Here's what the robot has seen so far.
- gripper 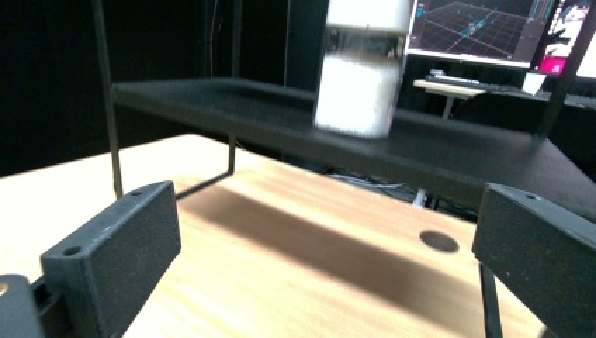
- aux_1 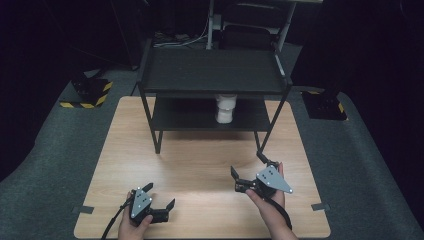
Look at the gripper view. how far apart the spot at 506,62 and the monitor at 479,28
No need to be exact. Roughly 0.2 meters.
